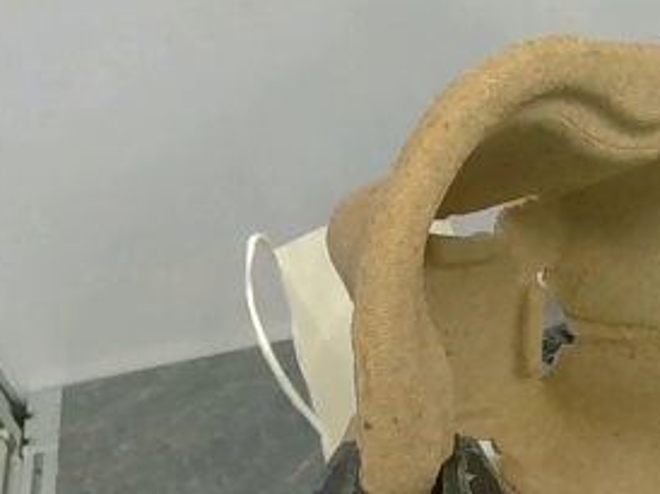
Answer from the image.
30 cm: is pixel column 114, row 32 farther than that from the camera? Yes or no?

yes

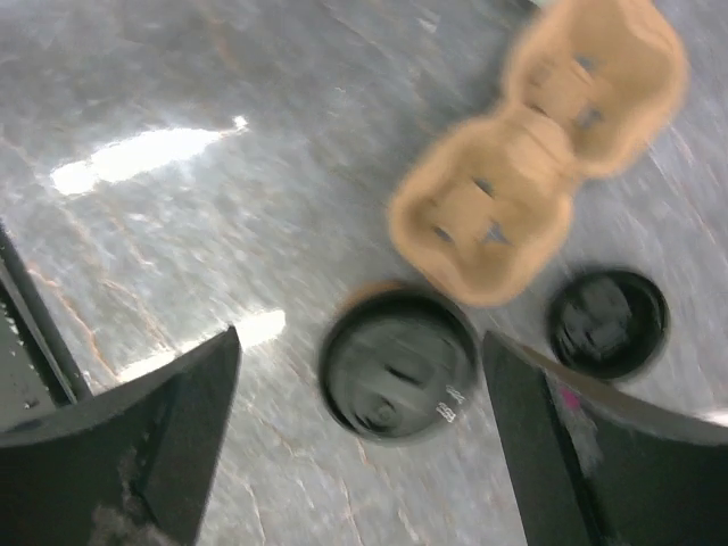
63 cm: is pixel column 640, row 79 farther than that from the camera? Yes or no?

no

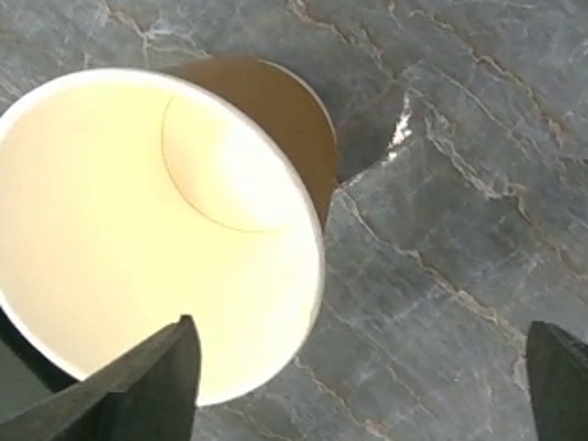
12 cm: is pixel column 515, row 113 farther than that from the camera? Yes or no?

yes

